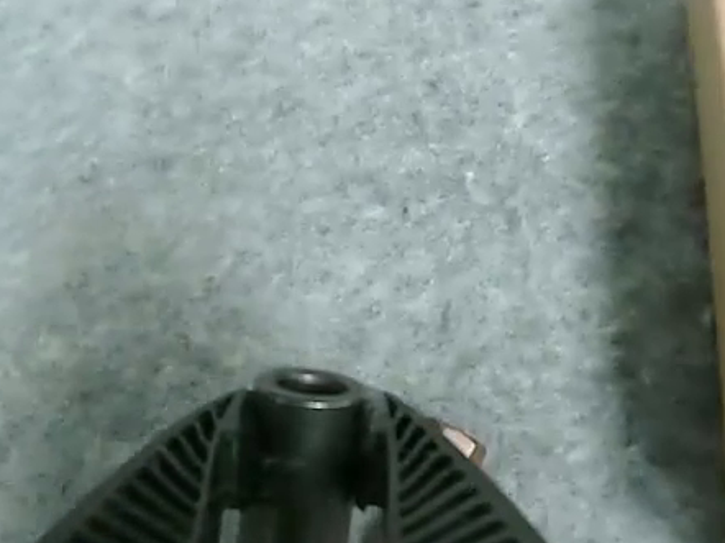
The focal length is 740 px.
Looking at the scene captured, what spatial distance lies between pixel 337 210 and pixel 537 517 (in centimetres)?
9.3

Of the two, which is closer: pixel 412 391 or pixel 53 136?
pixel 412 391

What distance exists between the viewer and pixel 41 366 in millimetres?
202

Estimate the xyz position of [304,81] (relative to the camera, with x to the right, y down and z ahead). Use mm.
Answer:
(-18, -58, 224)

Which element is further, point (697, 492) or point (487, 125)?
point (487, 125)

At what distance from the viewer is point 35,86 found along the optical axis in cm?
24.8

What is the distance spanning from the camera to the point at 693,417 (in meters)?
0.16

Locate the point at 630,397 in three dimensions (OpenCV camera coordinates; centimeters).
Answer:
(6.0, 2.8, 16.7)

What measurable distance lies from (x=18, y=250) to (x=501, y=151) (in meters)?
0.14

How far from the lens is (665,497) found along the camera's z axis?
157 millimetres

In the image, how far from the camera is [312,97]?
0.22m

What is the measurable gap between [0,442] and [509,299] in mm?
138

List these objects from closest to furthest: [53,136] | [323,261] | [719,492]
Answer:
[719,492], [323,261], [53,136]

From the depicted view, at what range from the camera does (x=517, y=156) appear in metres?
0.20

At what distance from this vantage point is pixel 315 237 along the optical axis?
0.659ft

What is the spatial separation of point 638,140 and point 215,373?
124 mm

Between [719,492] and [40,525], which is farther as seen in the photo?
[40,525]

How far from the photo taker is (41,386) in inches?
7.86

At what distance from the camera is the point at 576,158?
0.19 meters

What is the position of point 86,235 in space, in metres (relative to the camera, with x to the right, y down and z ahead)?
(-0.082, -0.011, 0.218)

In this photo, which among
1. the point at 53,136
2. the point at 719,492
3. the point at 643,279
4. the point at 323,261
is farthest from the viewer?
the point at 53,136

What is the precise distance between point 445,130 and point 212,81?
78mm

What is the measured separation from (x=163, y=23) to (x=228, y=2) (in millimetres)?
23
